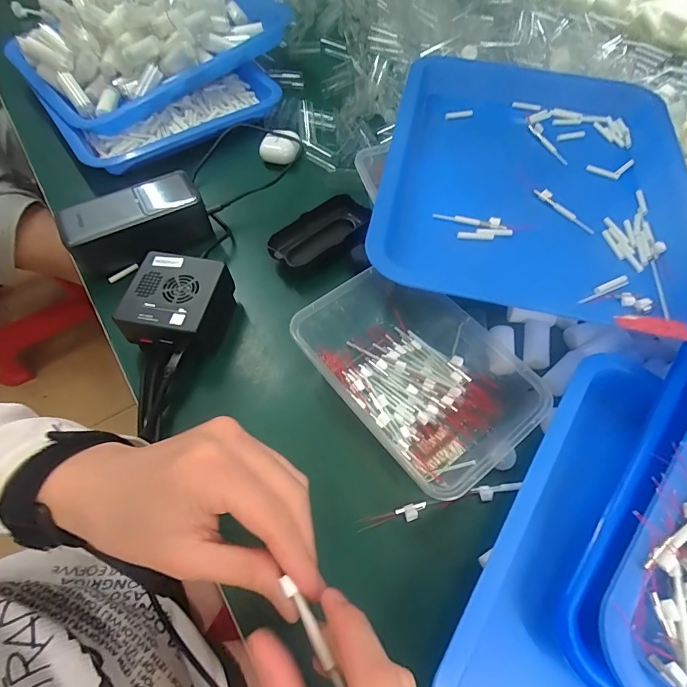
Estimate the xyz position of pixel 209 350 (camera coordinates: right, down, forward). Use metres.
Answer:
(-0.119, 0.006, 0.362)

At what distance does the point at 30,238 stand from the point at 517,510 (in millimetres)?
955

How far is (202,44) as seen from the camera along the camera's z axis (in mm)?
550

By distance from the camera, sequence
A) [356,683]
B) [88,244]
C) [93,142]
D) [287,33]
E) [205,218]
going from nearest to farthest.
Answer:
[356,683] < [88,244] < [205,218] < [93,142] < [287,33]

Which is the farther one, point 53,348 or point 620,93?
point 53,348

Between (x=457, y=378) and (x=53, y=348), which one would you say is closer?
(x=457, y=378)

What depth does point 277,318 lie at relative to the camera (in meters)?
0.38

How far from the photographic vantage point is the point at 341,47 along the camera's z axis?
2.096ft

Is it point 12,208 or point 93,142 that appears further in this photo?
point 12,208

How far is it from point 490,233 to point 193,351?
27.5 centimetres

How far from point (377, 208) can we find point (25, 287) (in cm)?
145.3

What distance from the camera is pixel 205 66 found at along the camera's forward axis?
1.703 ft

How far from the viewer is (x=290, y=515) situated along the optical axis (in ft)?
0.59

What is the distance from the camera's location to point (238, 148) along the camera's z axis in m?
0.49

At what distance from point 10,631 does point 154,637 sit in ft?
0.42

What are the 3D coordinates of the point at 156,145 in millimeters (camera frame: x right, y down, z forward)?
(-218, -232, 477)

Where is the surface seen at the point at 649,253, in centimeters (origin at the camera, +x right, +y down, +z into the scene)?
(25.9, -7.7, 34.5)

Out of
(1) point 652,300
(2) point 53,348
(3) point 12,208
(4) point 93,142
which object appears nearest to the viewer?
(1) point 652,300

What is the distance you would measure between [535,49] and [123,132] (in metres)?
0.54

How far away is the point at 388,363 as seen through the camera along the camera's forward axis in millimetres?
349

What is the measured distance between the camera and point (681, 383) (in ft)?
0.90

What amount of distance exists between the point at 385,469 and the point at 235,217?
30.3 cm

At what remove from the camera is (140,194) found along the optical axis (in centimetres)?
39.8
